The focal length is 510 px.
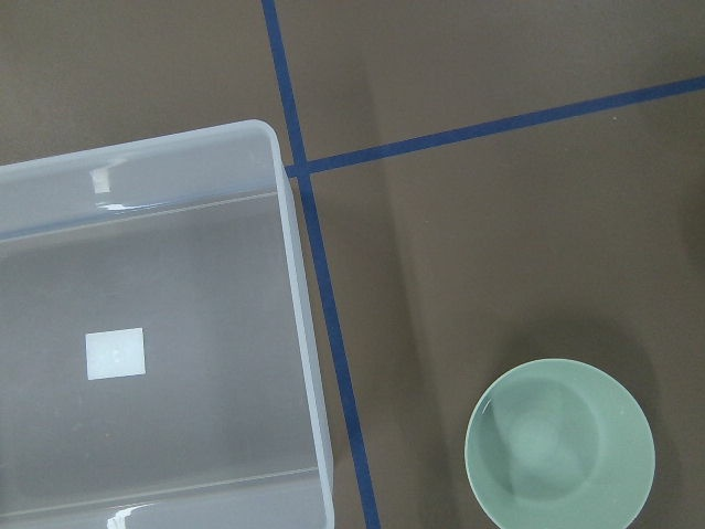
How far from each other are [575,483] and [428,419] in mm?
108

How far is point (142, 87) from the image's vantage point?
40.9 centimetres

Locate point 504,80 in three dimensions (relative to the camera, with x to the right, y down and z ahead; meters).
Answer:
(0.117, -0.142, 0.396)

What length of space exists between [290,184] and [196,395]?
0.566ft

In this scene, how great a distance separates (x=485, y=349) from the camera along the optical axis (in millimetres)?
374

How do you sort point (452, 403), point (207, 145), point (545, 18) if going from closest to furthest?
point (207, 145)
point (452, 403)
point (545, 18)

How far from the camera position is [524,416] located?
0.362 meters

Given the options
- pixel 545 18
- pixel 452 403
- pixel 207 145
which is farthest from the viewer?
pixel 545 18

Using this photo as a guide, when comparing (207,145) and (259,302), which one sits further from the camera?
(259,302)

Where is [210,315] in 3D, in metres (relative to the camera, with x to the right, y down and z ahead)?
(-0.107, 0.038, 0.386)

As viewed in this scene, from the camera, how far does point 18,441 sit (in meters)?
0.383

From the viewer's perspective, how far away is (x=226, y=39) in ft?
1.347

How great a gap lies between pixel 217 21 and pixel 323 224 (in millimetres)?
187

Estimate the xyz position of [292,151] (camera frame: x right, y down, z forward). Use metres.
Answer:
(-0.046, -0.087, 0.397)

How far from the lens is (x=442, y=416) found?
37.0 cm

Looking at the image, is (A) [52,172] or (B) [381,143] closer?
(A) [52,172]

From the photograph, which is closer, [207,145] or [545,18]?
[207,145]

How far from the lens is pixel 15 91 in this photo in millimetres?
414

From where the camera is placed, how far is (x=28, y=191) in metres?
0.332

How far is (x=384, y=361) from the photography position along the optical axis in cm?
37.6

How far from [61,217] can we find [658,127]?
17.94 inches

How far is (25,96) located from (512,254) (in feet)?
1.326

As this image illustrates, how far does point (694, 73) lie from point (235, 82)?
353 millimetres
